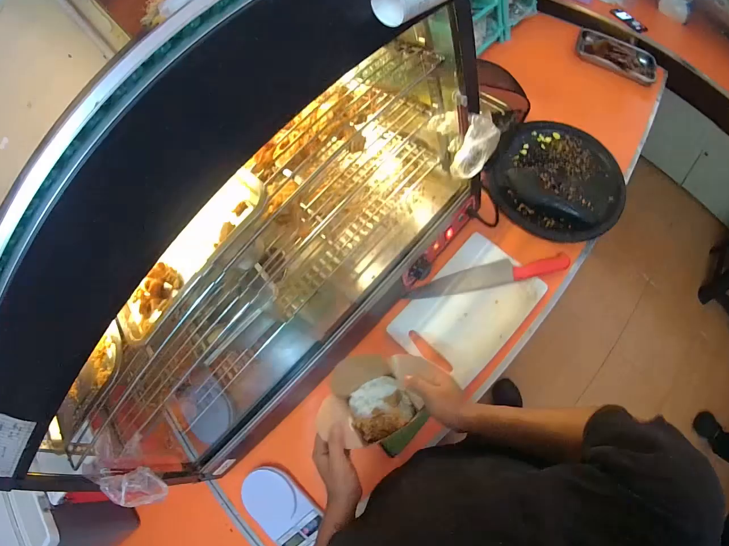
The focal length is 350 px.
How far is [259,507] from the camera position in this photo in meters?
0.61

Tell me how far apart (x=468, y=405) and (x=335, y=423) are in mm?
197

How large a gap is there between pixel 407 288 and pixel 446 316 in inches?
3.92

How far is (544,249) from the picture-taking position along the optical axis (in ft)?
2.22

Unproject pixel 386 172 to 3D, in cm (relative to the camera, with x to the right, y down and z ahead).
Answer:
(4.7, -20.5, 69.2)

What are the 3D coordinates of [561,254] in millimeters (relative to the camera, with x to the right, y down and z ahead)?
(424, -40, 665)

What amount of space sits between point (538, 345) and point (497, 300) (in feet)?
2.55

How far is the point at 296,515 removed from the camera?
590 mm

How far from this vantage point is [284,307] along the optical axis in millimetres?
661

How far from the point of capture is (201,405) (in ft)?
2.04

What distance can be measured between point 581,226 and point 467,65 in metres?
0.44

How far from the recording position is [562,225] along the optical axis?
0.67 meters

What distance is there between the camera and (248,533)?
615 mm

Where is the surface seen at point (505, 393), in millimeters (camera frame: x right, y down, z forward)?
(586, 491, 1289)

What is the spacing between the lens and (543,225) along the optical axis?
0.68 meters

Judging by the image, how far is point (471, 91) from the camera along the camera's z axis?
0.45 m

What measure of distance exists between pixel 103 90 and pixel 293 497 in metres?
0.75
